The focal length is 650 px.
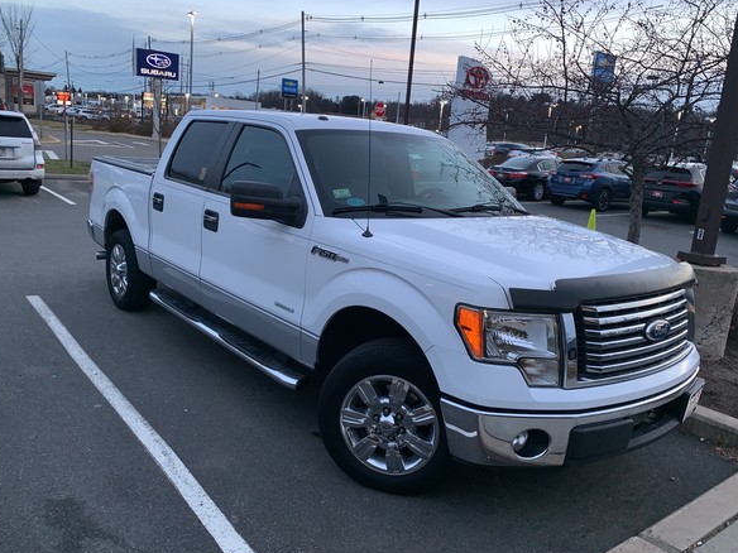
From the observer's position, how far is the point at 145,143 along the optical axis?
41.2m

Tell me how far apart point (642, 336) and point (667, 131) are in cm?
337

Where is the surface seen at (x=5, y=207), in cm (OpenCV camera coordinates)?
(-682, -129, 1226)

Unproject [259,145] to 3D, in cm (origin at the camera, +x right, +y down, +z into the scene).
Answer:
(-77, -92, 461)

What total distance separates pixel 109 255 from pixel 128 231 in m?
0.55

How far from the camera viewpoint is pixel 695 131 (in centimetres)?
610

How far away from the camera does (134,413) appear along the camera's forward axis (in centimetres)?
428

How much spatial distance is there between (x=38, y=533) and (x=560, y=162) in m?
21.1

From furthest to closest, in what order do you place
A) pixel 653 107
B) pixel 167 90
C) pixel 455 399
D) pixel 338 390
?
pixel 167 90
pixel 653 107
pixel 338 390
pixel 455 399

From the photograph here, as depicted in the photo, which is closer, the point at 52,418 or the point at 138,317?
the point at 52,418

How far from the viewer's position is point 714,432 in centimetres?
438

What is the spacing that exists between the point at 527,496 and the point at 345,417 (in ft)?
3.64

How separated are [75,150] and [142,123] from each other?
25932 millimetres

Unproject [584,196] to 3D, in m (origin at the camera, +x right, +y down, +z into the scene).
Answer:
(6.61, -2.46, 20.16)

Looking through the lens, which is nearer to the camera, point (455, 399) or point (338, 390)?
point (455, 399)

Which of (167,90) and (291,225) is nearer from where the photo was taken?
(291,225)

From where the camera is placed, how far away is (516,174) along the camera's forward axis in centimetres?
2151

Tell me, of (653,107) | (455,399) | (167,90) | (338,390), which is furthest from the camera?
(167,90)

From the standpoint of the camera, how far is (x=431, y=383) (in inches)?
125

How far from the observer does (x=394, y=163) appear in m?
4.42

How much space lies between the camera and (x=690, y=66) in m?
5.66

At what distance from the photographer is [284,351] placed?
411 centimetres

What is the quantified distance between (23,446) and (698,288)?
5075 mm
